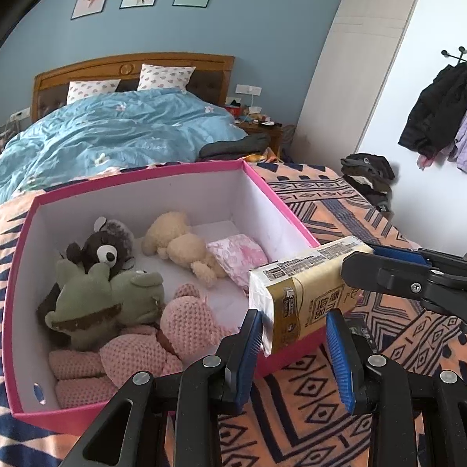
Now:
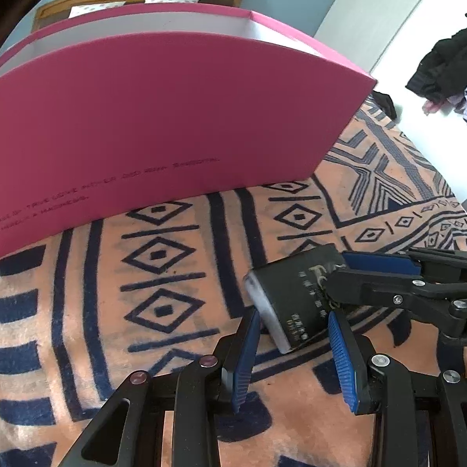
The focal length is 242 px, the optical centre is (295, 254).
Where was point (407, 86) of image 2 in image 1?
[400, 142]
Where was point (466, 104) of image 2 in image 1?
[458, 152]
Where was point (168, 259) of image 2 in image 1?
[232, 436]
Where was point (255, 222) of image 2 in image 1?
[282, 400]
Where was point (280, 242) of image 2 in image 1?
[300, 410]
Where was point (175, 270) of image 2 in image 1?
[238, 442]
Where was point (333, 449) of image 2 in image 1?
out of view
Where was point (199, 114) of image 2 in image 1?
hidden
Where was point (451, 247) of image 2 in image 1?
[441, 356]
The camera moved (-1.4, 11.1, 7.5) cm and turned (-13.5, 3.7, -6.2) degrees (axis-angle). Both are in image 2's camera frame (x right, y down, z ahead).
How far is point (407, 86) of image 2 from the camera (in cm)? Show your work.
Same point in image 1: (400, 142)
Lens distortion: too large to triangulate
Estimated depth ≈ 119.6 cm
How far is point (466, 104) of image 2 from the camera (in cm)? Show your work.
Same point in image 1: (458, 152)
Lens distortion: too large to triangulate
Estimated depth ≈ 89.1 cm
